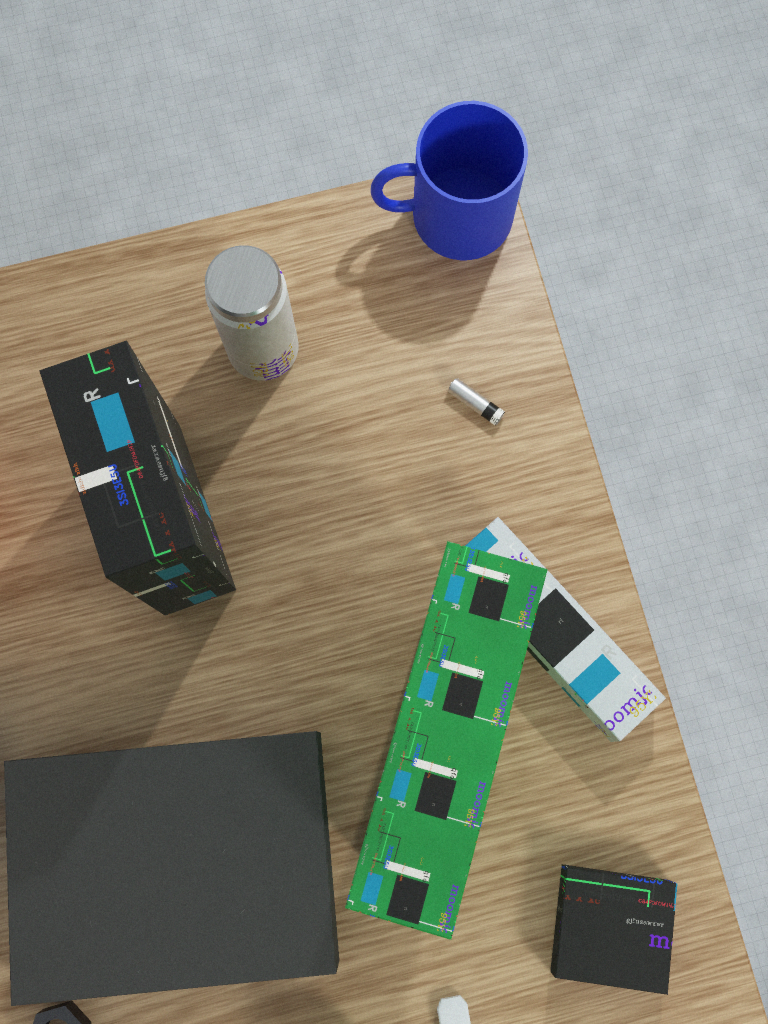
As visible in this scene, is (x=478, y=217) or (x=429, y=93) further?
(x=429, y=93)

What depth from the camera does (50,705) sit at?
3.104 ft

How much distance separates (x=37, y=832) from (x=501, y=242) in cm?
60.7

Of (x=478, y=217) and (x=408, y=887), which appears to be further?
(x=478, y=217)

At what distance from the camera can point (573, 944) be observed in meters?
0.882

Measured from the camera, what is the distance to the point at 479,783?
0.608 metres

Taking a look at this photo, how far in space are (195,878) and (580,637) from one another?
1.115ft

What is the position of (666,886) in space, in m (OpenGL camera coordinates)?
(0.213, -0.282, -0.890)

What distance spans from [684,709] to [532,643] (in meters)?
1.009

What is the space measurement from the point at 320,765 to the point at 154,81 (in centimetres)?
153.9

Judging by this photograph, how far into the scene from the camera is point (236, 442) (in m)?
0.990

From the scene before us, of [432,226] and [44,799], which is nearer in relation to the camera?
[44,799]

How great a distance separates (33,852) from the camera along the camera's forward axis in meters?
0.866

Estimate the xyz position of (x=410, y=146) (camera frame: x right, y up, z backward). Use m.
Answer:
(0.046, 0.628, -2.032)

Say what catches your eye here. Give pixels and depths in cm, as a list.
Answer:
- box [136, 481]: 76.8 cm

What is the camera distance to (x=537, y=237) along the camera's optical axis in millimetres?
1998

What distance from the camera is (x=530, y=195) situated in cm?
201.3

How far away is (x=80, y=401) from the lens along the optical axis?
30.68 inches
